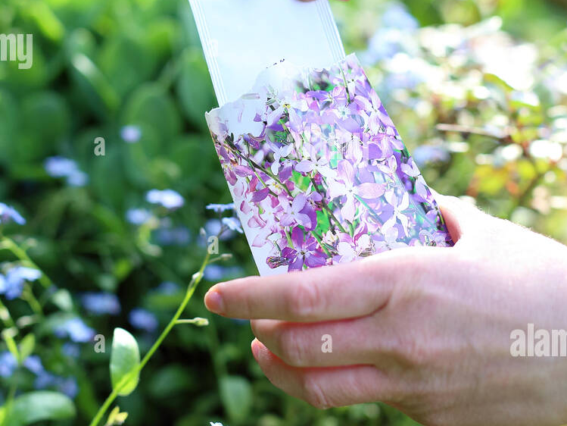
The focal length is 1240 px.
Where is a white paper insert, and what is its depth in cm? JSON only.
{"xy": [260, 29], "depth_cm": 52.4}
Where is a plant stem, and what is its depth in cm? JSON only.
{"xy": [115, 391], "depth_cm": 50.5}
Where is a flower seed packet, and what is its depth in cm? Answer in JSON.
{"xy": [304, 131], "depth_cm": 48.8}
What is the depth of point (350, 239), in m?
0.490
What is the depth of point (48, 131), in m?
0.730
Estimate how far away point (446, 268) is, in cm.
46.4
